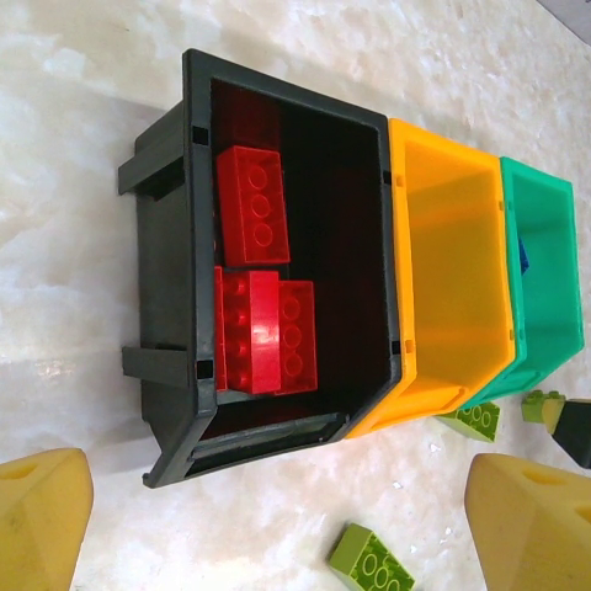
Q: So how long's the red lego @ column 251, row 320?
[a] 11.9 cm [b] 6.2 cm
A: [b]
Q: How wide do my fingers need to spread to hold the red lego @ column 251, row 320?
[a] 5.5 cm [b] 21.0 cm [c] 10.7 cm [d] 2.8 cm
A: [d]
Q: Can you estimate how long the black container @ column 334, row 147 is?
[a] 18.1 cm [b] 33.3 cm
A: [a]
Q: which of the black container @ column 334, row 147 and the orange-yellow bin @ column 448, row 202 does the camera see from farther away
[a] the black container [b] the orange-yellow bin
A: [b]
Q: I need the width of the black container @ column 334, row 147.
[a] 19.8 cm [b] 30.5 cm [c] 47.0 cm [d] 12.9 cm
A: [d]
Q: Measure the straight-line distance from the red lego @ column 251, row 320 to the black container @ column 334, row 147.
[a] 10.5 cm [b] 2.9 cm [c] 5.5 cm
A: [a]
